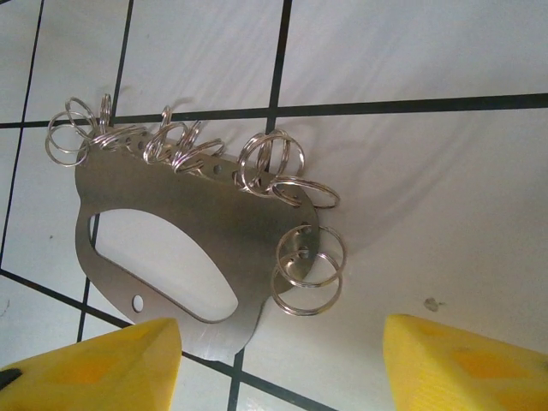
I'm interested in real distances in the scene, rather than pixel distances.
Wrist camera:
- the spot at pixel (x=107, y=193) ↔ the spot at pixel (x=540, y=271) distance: 7.1 inches
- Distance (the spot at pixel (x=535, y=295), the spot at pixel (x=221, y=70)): 5.3 inches
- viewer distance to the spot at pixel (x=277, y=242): 4.8 inches
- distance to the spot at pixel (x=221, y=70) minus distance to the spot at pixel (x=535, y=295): 2.3 inches
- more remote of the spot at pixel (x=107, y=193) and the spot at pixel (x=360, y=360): The spot at pixel (x=107, y=193)
